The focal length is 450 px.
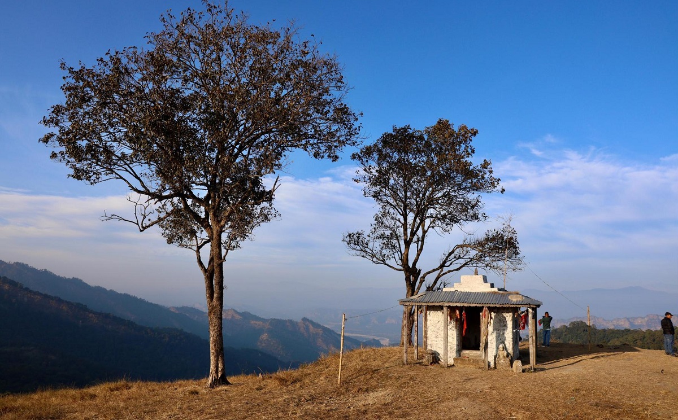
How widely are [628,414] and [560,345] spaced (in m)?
18.5

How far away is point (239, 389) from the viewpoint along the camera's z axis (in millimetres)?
20438

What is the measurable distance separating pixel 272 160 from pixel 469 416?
1446 centimetres

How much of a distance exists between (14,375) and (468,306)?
68094 mm

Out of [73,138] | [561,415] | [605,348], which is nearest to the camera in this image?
[561,415]

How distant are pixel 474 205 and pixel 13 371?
69.0m

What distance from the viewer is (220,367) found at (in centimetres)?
2188

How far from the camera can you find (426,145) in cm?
3003

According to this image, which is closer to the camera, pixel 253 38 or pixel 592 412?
pixel 592 412

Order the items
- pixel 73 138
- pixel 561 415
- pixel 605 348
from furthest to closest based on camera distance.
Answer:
pixel 605 348 > pixel 73 138 > pixel 561 415

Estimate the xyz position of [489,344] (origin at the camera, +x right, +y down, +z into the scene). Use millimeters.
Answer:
(7457, 6674, 22391)

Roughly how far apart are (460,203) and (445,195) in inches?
48.8

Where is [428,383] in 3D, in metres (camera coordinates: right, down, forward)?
(3.84, 7.43, 19.39)

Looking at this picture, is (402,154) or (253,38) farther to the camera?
(402,154)

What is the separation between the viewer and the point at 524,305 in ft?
69.8

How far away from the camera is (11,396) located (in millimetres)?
19406

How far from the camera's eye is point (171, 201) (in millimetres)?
25109

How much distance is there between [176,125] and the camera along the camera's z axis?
69.4 feet

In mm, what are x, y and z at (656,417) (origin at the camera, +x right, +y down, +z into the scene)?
(9611, 6290, 13695)

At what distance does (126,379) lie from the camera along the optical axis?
25.8 m

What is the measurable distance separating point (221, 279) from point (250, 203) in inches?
171

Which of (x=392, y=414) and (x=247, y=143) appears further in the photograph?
(x=247, y=143)

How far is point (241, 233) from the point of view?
2534 cm
